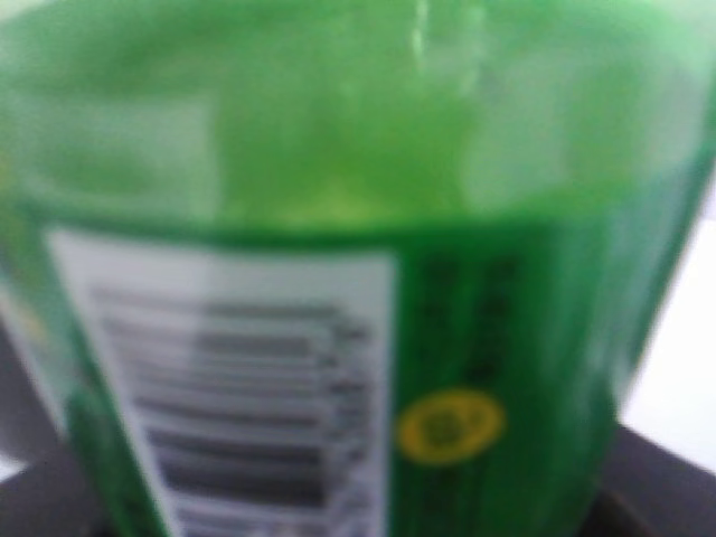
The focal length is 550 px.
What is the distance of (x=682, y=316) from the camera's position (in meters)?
0.211

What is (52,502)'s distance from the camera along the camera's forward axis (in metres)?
0.061

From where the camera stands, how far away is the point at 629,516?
0.189ft

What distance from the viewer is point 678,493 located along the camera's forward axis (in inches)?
2.40

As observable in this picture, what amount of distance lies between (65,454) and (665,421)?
172 mm

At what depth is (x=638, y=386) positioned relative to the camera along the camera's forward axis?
0.187 metres

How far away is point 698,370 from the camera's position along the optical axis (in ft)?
0.624

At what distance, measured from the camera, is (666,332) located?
0.673ft

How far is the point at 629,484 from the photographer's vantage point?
0.063 m

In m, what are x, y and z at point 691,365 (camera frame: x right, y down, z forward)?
(0.115, 0.041, 0.192)

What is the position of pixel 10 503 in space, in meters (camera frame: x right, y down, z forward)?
(-0.039, 0.028, 0.061)

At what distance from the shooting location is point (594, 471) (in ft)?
0.227

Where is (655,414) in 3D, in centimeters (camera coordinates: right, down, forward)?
(9.4, 5.3, 17.7)
